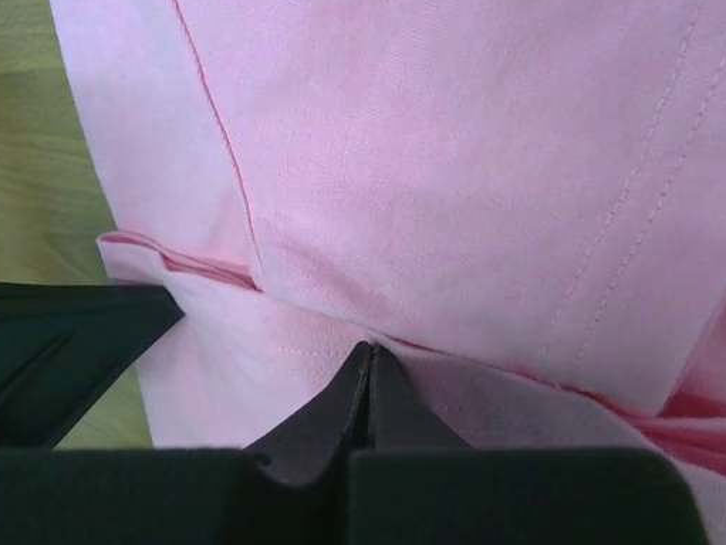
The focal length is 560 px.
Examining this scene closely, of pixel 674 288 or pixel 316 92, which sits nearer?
pixel 674 288

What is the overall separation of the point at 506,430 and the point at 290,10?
4.30 inches

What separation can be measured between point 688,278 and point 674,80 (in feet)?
0.111

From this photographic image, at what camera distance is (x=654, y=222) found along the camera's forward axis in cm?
9.5

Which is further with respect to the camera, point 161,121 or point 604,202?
point 161,121

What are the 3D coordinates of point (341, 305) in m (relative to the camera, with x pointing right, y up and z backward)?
(-0.005, -0.009, -0.145)

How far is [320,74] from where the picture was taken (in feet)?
0.425

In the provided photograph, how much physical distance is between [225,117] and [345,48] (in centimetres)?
4.5

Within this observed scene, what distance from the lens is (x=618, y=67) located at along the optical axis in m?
0.092

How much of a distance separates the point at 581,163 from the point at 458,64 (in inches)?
1.23

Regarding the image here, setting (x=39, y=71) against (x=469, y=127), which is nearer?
(x=469, y=127)

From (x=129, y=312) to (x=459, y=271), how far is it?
131mm

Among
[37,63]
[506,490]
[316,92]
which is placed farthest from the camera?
[37,63]

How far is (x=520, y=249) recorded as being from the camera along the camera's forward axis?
4.40 inches

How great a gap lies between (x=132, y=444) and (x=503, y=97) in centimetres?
28.7

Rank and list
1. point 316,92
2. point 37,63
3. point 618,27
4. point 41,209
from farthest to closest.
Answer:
point 41,209 → point 37,63 → point 316,92 → point 618,27

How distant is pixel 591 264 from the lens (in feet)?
0.342

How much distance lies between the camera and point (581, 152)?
0.326 feet

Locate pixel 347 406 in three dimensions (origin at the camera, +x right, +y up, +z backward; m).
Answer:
(-0.003, -0.024, -0.100)

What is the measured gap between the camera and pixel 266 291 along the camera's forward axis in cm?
16.4

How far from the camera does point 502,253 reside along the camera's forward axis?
114mm

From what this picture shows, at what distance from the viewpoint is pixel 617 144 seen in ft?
0.314

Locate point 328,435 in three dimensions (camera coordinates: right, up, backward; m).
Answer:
(-0.005, -0.025, -0.086)
